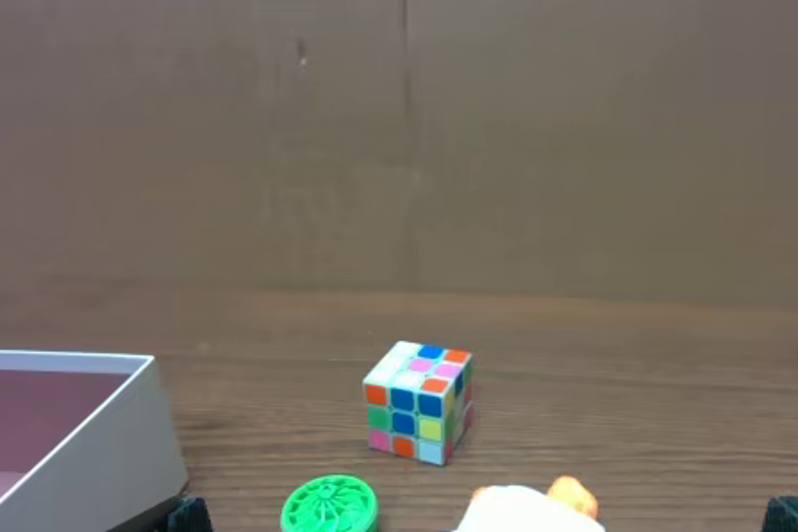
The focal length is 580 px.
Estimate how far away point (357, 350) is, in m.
0.523
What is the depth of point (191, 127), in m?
0.579
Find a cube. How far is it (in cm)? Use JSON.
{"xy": [420, 381], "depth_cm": 37.4}
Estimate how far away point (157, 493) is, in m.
0.334
